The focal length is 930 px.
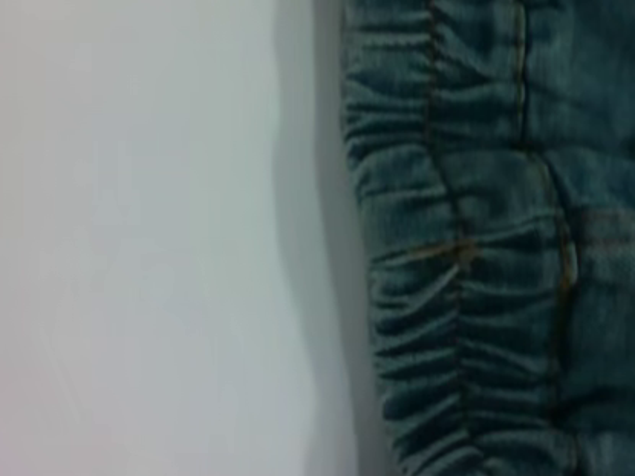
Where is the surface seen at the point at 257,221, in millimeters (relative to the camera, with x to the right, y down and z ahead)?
(-12, -3, 183)

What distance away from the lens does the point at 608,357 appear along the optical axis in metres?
0.192

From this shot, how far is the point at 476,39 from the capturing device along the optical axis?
0.192m

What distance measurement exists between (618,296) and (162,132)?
0.098 metres

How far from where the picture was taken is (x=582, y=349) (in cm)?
19.1

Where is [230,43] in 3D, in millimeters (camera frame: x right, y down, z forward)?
(-17, -38, 183)

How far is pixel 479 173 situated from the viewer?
0.191 metres

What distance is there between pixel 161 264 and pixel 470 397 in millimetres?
67

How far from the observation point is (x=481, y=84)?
193mm

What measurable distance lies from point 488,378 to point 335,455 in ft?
0.113

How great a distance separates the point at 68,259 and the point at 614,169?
4.49 inches

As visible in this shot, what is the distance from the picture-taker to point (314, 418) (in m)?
0.184

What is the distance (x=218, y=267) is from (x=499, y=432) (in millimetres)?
66

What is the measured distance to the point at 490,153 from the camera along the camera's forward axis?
0.632ft

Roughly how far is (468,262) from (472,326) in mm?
13

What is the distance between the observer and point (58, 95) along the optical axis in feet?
0.550

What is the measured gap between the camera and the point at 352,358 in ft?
0.620

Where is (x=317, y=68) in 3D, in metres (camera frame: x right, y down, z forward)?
(0.000, -0.035, 0.191)
